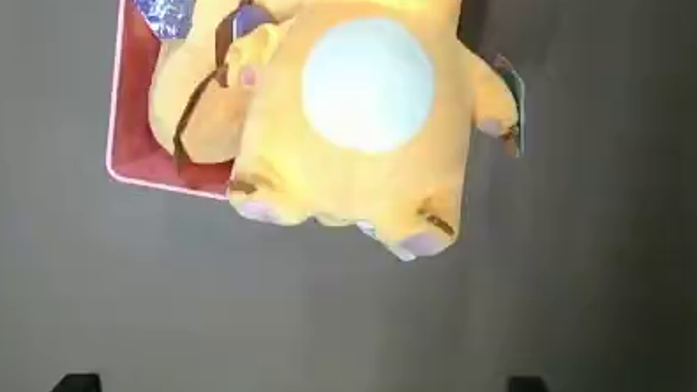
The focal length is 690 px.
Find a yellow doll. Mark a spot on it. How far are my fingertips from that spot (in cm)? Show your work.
Where the fingertips would meet: pixel (309, 387), depth ≈ 15.6 cm
Yellow doll: pixel (371, 94), depth ≈ 38.6 cm
Forward = object depth - fingertip depth = 38.6 - 15.6 = 23.0 cm
Right of the fingertips ≈ 2.3 cm
Down from the fingertips ≈ -9.0 cm
Distance = √(forward² + right² + down²) = √(23.0² + 2.3² + (-9.0)²) = 24.8 cm
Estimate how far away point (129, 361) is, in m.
0.68
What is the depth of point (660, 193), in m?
0.61
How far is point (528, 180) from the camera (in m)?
0.61
